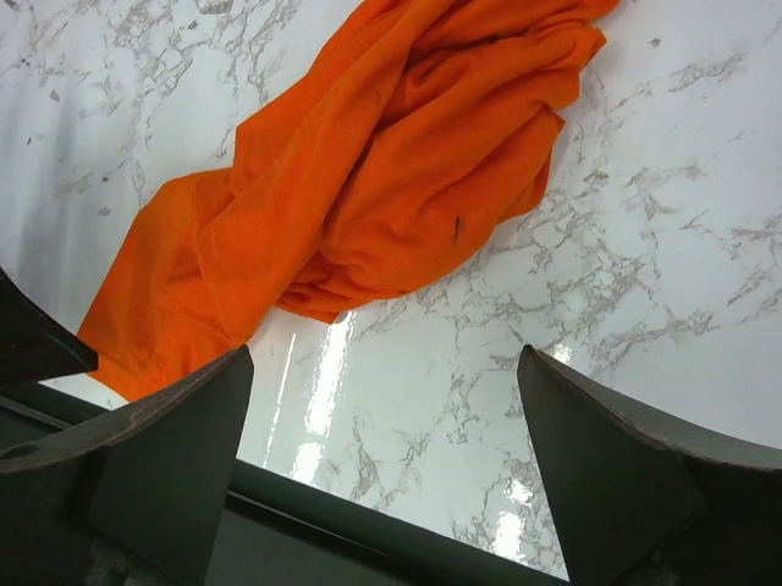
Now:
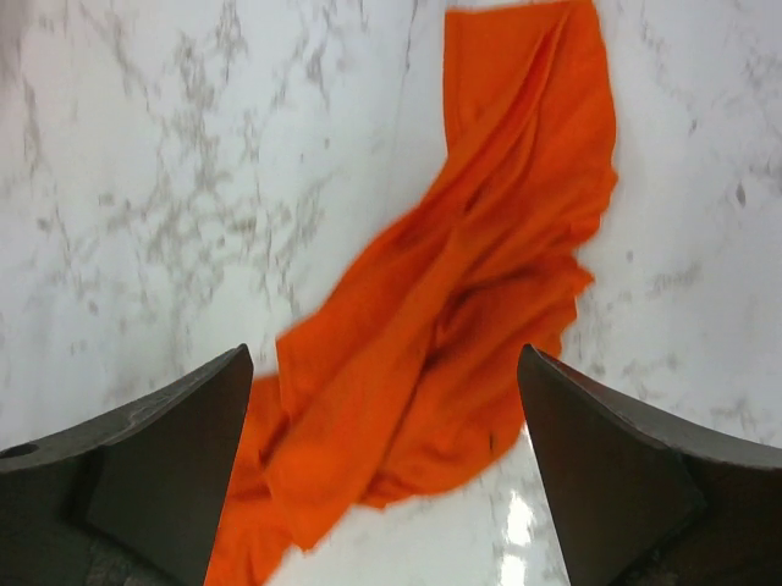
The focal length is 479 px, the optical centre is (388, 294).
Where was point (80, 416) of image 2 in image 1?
[31, 212]
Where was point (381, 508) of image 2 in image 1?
[331, 320]
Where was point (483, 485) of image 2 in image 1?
[448, 302]
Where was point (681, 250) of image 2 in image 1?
[722, 35]
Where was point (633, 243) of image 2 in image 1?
[662, 27]
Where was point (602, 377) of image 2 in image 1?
[604, 187]
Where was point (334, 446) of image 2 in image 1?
[272, 209]
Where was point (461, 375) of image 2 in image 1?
[425, 125]
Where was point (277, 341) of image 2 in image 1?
[238, 127]
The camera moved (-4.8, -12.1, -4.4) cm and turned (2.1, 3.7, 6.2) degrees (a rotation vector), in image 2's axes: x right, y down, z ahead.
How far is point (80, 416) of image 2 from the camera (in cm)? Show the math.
Same point in image 1: (31, 212)
Lens distortion: small
With the camera's turn undone = (31, 212) rotated by (-2.1, -3.7, -6.2) degrees = (-24, 269)
Disparity in y = 269 - 416 = -147 px
Pixels from centre = 269 - 294 = -25 px
Depth = (focal length * move down - pixels from centre * move ahead) / disparity = (479 * (-12.1) - (-25) * (-4.4)) / (-147) = (-5795.9 - 110) / (-147) = -5905.9 / (-147) = 40.2 cm
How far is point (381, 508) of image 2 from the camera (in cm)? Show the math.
Same point in image 1: (331, 320)
Lens distortion: small
With the camera's turn undone = (331, 320) rotated by (-2.1, -3.7, -6.2) degrees = (303, 346)
Disparity in y = 346 - 508 = -162 px
Pixels from centre = 346 - 294 = 52 px
Depth = (focal length * move down - pixels from centre * move ahead) / disparity = (479 * (-12.1) - 52 * (-4.4)) / (-162) = (-5795.9 - (-228.8)) / (-162) = -5567.1 / (-162) = 34.4 cm
